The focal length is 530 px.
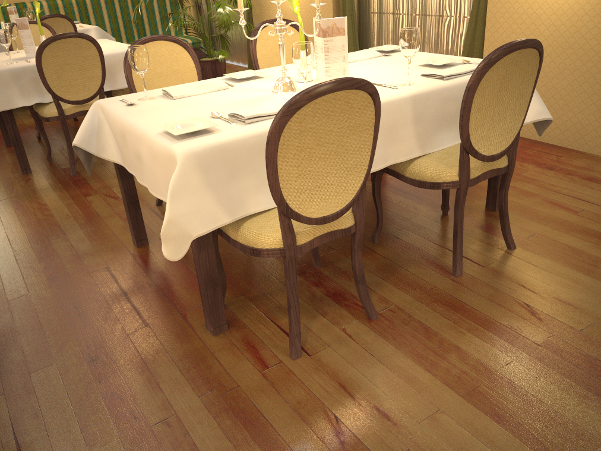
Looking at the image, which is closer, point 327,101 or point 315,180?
point 327,101

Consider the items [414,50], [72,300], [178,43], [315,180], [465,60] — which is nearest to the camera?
[315,180]

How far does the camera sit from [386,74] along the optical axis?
2477 mm

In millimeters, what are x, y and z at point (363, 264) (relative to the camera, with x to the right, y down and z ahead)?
(290, 180, 2412)

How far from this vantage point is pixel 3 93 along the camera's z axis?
3579 mm

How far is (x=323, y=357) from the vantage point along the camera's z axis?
1.87m

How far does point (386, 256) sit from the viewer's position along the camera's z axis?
8.08 ft

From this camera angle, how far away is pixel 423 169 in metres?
2.19

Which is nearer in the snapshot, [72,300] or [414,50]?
[414,50]

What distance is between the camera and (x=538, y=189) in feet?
9.89

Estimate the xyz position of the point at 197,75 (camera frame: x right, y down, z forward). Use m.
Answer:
(-0.59, -0.87, 3.03)

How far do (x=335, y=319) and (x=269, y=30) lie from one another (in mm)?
1997

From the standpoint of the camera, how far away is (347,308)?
6.96ft

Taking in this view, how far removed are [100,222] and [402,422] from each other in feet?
7.03

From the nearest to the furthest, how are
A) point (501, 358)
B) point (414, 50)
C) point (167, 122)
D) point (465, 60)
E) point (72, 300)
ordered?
point (501, 358) → point (167, 122) → point (414, 50) → point (72, 300) → point (465, 60)

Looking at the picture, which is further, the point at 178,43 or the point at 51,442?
the point at 178,43

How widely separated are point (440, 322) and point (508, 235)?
0.67 m

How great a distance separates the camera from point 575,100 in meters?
3.44

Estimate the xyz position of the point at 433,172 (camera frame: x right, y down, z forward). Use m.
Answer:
(0.55, -0.22, 2.17)

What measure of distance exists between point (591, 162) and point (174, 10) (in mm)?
6706

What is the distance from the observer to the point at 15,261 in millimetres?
2683

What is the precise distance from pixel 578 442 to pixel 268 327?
109cm

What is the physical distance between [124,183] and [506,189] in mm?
1784
